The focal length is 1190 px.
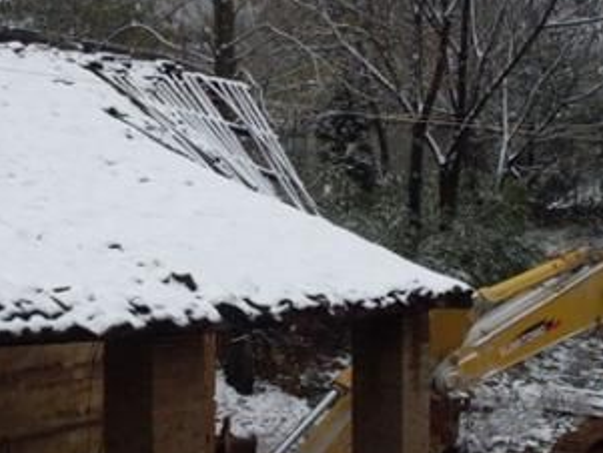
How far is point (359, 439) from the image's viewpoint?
9.13m

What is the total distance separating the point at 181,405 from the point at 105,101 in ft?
13.3

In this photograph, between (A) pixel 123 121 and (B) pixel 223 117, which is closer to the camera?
(A) pixel 123 121

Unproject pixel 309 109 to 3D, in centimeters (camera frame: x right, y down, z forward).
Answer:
(15, -227, 2304)

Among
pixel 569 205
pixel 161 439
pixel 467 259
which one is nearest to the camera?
pixel 161 439

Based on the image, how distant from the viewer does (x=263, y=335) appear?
19670mm

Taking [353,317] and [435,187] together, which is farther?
[435,187]

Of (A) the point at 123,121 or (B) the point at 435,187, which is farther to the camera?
(B) the point at 435,187

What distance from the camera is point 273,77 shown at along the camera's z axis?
23.5 metres

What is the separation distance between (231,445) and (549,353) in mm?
12629

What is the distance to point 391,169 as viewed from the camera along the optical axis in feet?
96.4

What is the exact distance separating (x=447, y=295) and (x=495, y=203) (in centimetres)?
1372

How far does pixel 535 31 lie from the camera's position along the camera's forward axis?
2092cm

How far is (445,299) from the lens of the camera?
8.71 m

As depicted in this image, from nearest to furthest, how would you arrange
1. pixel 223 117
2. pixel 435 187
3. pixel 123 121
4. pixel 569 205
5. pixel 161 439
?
1. pixel 161 439
2. pixel 123 121
3. pixel 223 117
4. pixel 435 187
5. pixel 569 205

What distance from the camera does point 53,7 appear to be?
2364 cm

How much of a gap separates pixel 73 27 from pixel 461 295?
16505mm

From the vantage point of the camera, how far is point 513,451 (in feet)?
56.1

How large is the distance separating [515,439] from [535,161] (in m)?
21.0

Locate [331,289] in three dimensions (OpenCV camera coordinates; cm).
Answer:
(20, 41, 775)

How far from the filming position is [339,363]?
20472 mm

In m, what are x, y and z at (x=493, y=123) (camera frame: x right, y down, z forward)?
(4.55, -2.44, 28.18)

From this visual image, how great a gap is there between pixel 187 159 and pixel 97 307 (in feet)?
12.3
